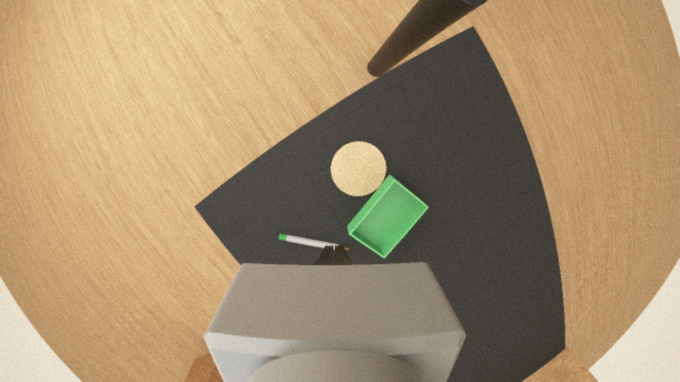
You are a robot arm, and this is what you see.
I'd like the distance from the camera to the marker @ 307,241.

448 mm

Give me the depth of the spot at pixel 81,32.

1007 mm

Determine the distance from the spot at pixel 81,32 to the marker @ 307,241.

2078 mm

depth from camera for the spot at pixel 500,23

1167 mm

closer one? the spot at pixel 193,129 / the tray @ 387,216

the tray @ 387,216

